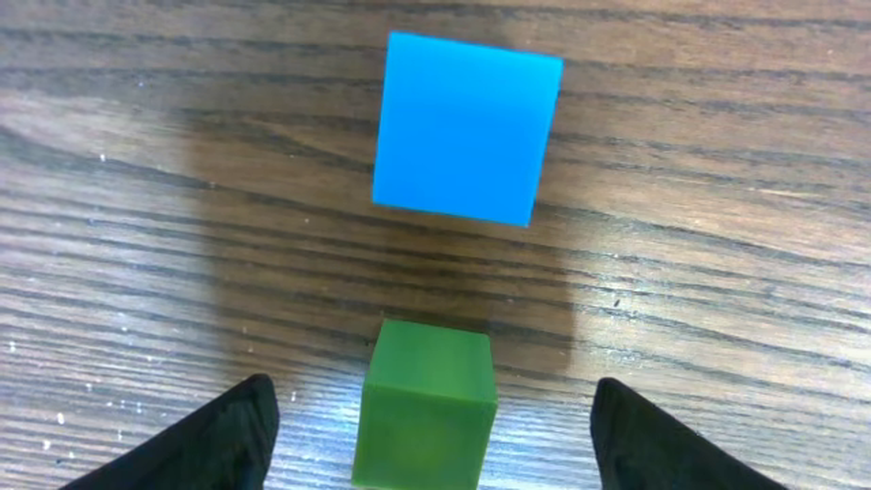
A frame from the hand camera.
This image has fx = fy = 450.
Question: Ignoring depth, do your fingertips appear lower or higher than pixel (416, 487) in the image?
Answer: In the image, the fingertips appear higher than pixel (416, 487).

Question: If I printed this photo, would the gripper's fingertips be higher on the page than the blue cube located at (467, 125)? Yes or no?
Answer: No.

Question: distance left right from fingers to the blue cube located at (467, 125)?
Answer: Around 0.005 m to the right.

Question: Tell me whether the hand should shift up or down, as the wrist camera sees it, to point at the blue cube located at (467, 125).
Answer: I'd say up.

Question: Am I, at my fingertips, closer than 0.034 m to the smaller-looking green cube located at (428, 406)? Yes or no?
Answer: yes

